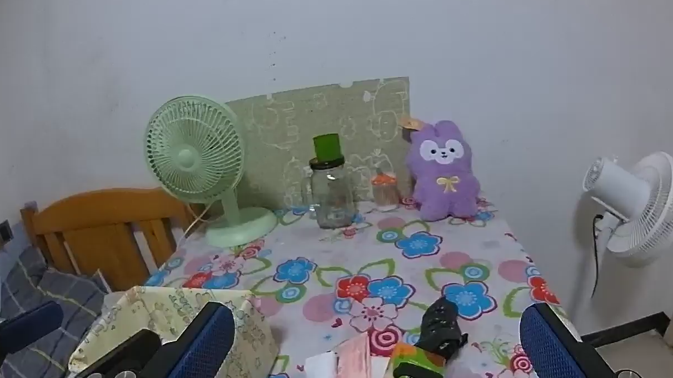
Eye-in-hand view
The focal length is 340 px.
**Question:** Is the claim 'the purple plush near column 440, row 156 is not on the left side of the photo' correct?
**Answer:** yes

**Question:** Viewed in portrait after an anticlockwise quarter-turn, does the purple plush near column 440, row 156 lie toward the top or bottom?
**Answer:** top

